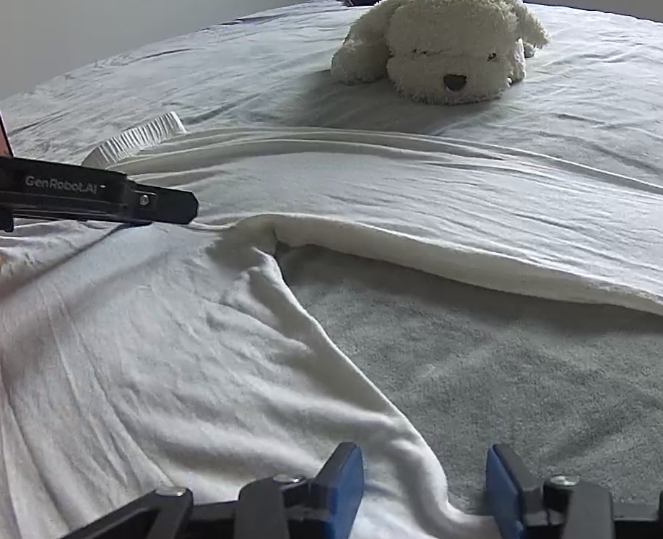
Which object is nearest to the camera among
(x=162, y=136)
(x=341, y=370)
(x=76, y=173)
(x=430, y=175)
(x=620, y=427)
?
(x=620, y=427)

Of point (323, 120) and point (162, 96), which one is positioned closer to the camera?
point (323, 120)

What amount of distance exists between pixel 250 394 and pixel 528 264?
13.2cm

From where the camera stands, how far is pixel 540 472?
148 millimetres

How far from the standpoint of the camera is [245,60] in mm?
793

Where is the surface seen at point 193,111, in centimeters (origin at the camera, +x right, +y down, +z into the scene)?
(-15.0, -16.9, 54.7)

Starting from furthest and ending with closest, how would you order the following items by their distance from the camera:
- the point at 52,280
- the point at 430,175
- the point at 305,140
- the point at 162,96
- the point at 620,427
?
the point at 162,96
the point at 305,140
the point at 430,175
the point at 52,280
the point at 620,427

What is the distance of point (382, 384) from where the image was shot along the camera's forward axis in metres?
0.190

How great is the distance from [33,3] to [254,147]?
1.585m

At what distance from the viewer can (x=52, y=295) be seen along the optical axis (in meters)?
0.265

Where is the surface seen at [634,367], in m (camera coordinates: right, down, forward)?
(0.112, 0.035, 0.175)

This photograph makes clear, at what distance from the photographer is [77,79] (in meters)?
0.959

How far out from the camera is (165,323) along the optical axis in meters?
0.229

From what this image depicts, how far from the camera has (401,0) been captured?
1.552ft

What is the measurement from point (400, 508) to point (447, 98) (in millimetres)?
415

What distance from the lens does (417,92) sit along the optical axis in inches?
19.07

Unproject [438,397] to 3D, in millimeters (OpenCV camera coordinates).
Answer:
(37, 45, 182)

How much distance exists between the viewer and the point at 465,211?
0.288m

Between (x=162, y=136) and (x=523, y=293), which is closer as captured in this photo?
(x=523, y=293)

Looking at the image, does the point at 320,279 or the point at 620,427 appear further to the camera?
the point at 320,279

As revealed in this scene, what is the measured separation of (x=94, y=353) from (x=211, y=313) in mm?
56

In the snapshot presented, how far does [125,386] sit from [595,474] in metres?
0.173

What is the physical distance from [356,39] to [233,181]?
0.264 meters
